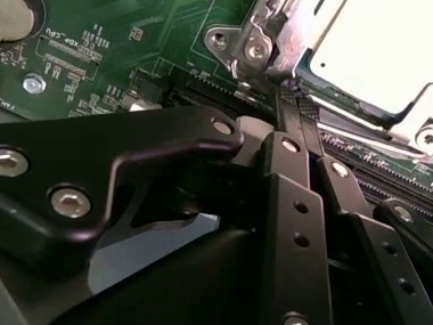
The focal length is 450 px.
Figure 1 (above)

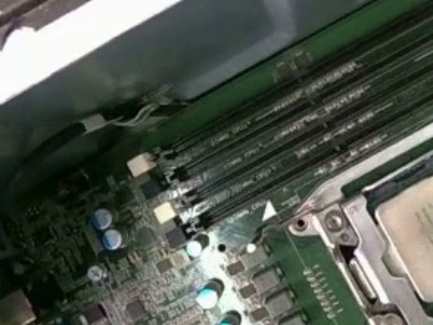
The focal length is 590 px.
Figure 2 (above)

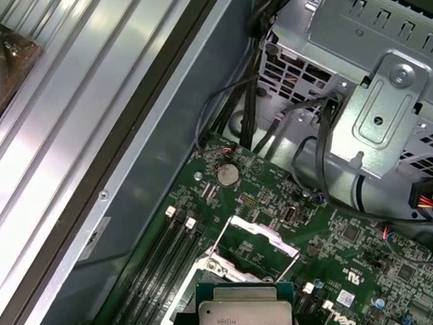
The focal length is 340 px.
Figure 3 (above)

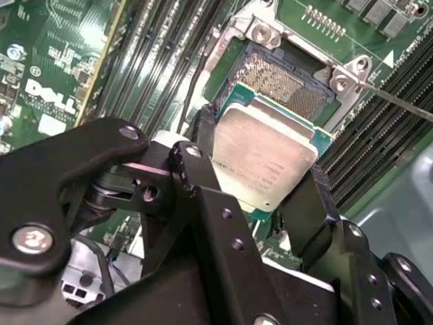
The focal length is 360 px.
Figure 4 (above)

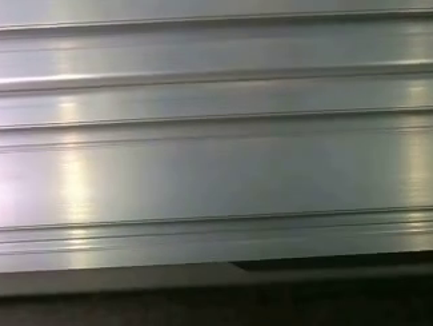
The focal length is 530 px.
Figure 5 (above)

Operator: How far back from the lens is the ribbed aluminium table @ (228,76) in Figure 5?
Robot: 236 millimetres
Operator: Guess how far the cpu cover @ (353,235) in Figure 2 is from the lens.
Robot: 225 millimetres
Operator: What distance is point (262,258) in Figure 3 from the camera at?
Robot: 299 millimetres
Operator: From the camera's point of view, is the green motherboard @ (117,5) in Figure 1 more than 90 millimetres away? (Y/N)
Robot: Y
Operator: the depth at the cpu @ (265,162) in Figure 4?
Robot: 154 millimetres
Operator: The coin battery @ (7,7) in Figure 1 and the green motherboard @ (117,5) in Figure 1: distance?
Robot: 35 millimetres
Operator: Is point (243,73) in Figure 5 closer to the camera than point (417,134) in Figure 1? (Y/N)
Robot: N
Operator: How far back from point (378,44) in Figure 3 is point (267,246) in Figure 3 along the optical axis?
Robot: 59 millimetres
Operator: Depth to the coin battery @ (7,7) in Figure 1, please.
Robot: 146 millimetres
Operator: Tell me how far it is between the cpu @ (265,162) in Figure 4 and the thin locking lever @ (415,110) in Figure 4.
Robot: 62 millimetres
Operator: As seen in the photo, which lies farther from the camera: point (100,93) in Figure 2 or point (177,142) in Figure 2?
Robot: point (177,142) in Figure 2
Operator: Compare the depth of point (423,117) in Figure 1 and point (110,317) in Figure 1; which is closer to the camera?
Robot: point (110,317) in Figure 1
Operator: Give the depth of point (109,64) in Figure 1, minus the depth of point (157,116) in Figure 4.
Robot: -32 millimetres
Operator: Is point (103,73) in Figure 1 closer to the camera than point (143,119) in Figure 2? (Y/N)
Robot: Y
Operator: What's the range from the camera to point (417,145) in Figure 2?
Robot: 221 millimetres
